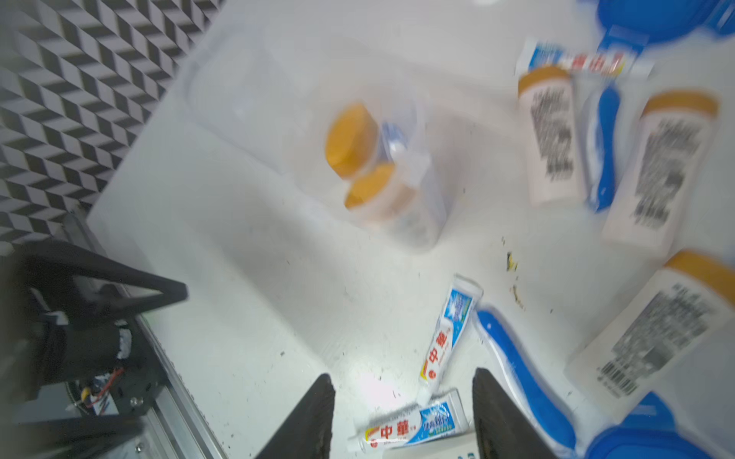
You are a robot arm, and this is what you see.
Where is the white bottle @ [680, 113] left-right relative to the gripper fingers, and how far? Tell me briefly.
For the white bottle @ [680, 113]: 22 cm right.
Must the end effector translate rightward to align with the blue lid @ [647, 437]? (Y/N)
Y
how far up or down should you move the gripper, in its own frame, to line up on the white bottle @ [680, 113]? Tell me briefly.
It's 8 cm up.
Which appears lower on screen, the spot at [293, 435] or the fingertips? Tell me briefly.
The spot at [293, 435] is lower in the image.
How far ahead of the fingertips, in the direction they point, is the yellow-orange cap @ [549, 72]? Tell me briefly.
Looks like 21 cm.
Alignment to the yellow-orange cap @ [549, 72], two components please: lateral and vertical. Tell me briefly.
Approximately 14 cm right and 11 cm up.
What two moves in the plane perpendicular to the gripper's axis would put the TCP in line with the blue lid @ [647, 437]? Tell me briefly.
It's 17 cm right and 10 cm down.
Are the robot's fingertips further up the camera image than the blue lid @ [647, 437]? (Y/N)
Y.
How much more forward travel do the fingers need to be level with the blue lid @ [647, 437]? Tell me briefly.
Approximately 4 cm.
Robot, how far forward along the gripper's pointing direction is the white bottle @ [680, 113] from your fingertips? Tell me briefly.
Looks like 15 cm.
